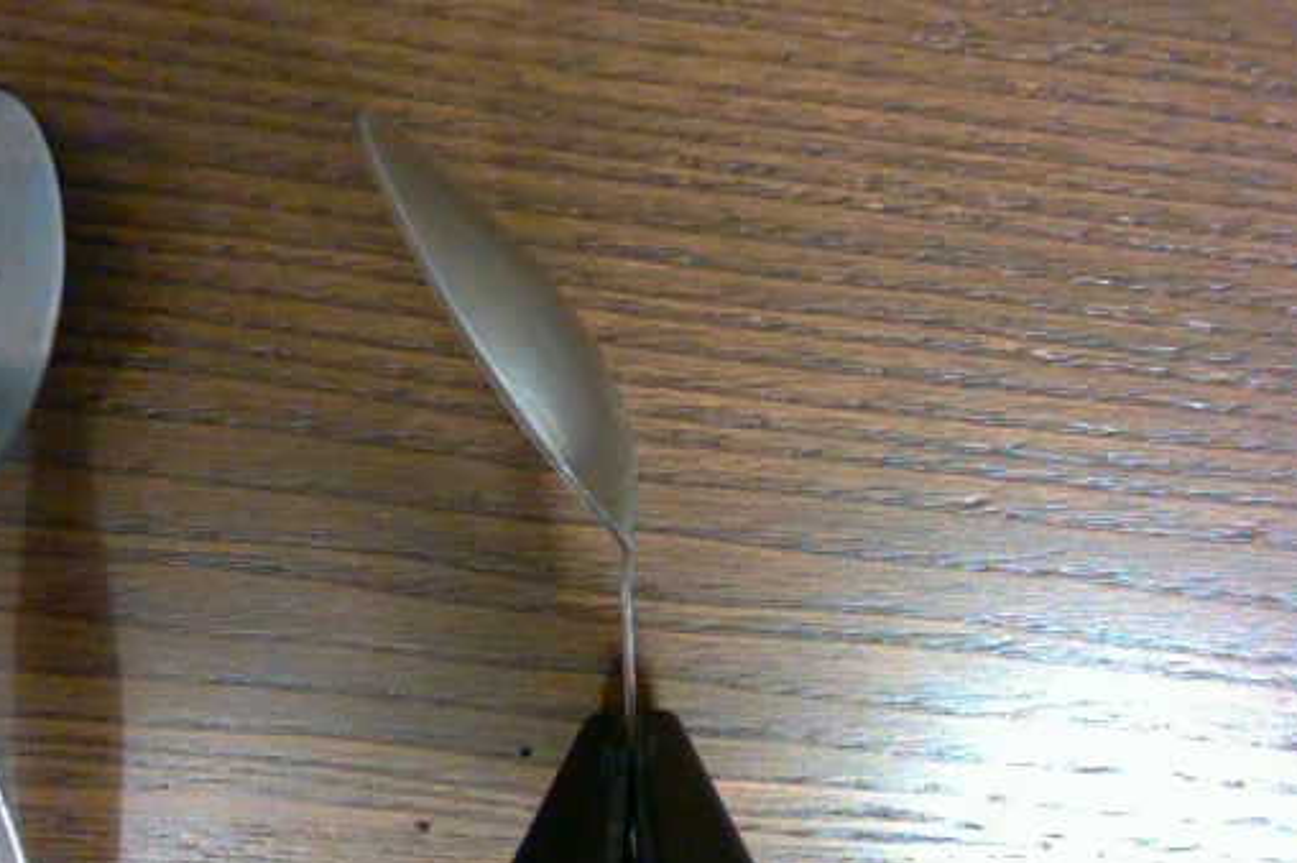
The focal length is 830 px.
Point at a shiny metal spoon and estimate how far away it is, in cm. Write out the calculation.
Position in the image: (522, 330)
Endpoints: (513, 415), (608, 372)
Size in the image = sqrt((608 - 513)^2 + (415 - 372)^2) = 104 px
True size: about 1.1 cm
Depth = focal length * true size / size in the image = 830 * 1.1 / 104 = 8.8 cm
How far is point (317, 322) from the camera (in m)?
0.084
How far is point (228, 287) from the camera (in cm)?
8.3
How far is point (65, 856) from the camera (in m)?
0.099
